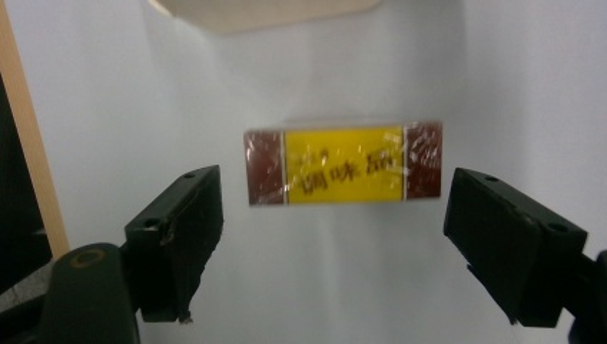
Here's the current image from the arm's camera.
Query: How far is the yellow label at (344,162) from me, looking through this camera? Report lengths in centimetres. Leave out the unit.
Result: 9.3
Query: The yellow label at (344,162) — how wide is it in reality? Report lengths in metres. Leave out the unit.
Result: 0.022
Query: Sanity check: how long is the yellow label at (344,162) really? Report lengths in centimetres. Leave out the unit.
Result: 3.4
